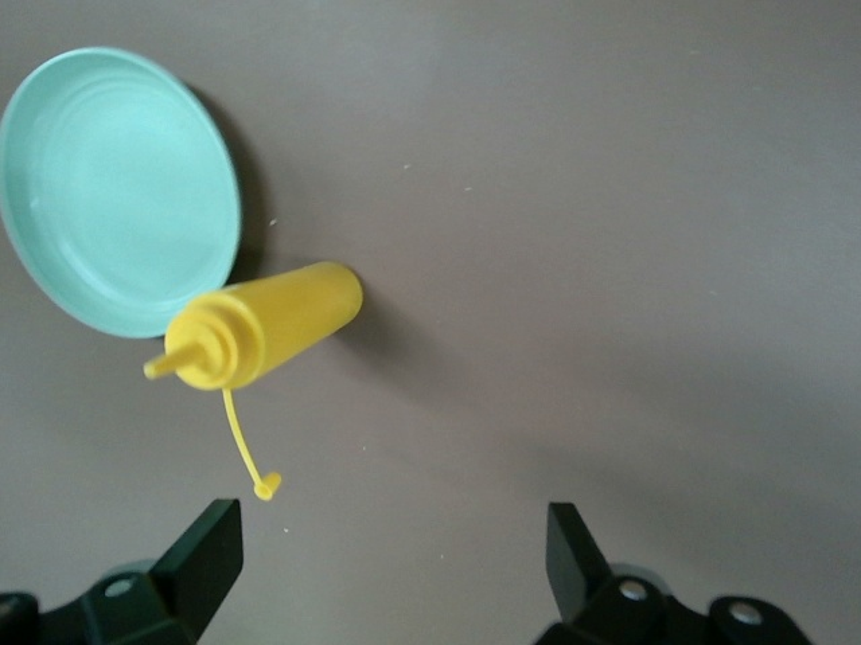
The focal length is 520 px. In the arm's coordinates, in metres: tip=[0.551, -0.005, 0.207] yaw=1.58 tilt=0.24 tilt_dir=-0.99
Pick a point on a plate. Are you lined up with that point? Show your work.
Plate: at (121, 207)
Spot straight below the gripper: (474, 340)
Gap right in the image ~ -0.268 m
Gap up in the image ~ 0.092 m
Image right, in the arm's axes = (cos(yaw), sin(yaw)) = (cos(1.58), sin(1.58)) = (-0.009, 1.000)
Image up, in the arm's axes = (-sin(yaw), cos(yaw)) = (-1.000, -0.009)
Move = gap right * image right + gap up * image up = -0.268 * (-0.009, 1.000) + 0.092 * (-1.000, -0.009) = (-0.090, -0.269) m
New position = tip + move = (0.551, -0.005) + (-0.090, -0.269) = (0.461, -0.274) m
Length of the move = sqrt((-0.090)**2 + (-0.269)**2) = 0.284 m
Lined up (within 0.02 m)? 0.284 >= 0.02, so no
